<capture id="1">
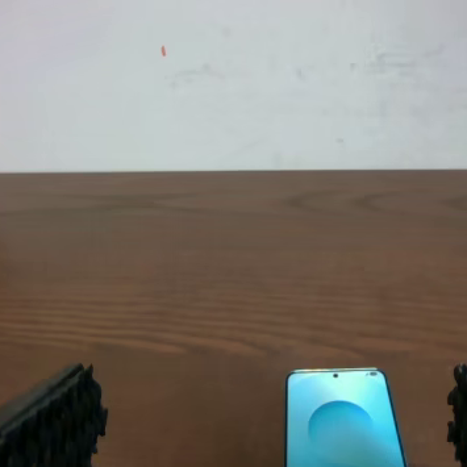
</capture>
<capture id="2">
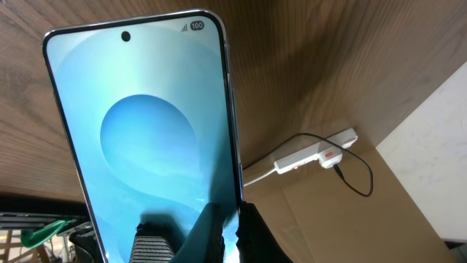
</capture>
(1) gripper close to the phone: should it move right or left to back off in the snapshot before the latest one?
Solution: left
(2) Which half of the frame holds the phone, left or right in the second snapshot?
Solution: left
